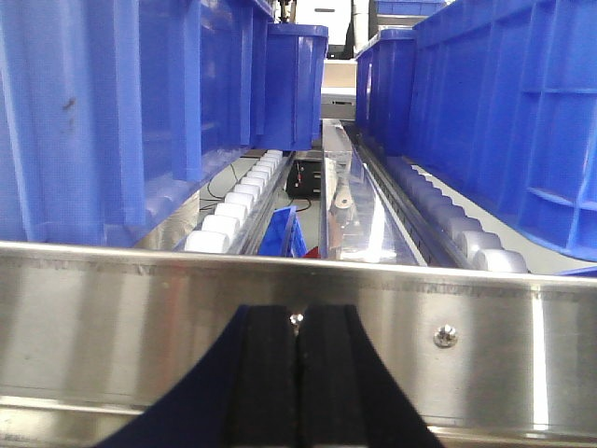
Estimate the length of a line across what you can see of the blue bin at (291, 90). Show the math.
Real size: about 17.4 cm
Opposite edges: (287, 149), (297, 25)
Size in pixels = sqrt((297 - 287)^2 + (149 - 25)^2) = 124 px
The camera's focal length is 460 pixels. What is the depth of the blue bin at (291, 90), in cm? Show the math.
Depth = focal length * real size / size in pixels = 460 * 17.4 / 124 = 64.5 cm
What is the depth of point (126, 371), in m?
0.199
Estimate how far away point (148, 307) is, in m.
0.196
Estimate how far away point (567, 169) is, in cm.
24.7
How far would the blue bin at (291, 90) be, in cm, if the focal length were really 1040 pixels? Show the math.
Depth = focal length * real size / size in pixels = 1040 * 17.4 / 124 = 145.9 cm
